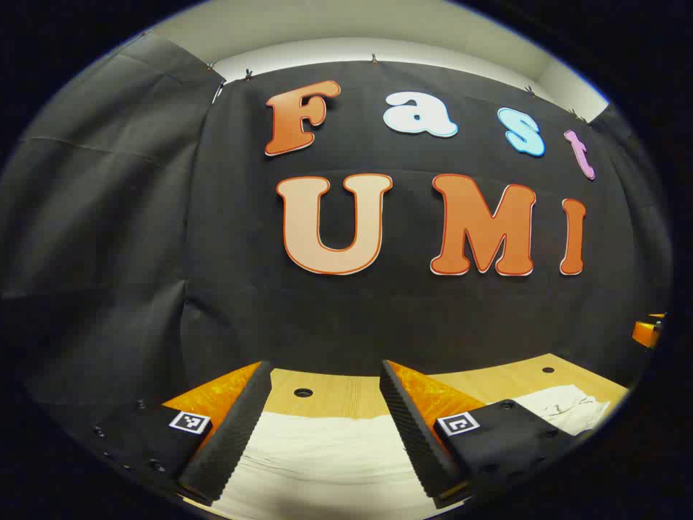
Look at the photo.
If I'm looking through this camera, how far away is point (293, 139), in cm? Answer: about 60.3cm
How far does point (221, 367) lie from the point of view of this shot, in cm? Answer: about 57.5cm
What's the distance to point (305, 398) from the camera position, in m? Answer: about 0.545m
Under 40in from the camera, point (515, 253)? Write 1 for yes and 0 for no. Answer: 1
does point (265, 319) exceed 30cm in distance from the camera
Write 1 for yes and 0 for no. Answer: 1
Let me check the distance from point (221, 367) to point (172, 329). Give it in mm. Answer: about 205mm
